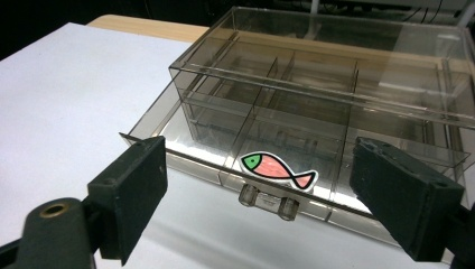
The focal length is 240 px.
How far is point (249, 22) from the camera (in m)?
0.277
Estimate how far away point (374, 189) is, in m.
0.084
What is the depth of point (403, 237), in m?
0.071
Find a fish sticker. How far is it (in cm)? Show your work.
Position in the image: (261, 164)
Edges: (241, 157), (315, 182)
Apparent span = √((315 − 241)² + (182 − 157)²) = 78 px
Physical span ≈ 5.3 cm
Depth = focal length × physical span / apparent span = 240 × 5.3 / 78 = 16.3 cm
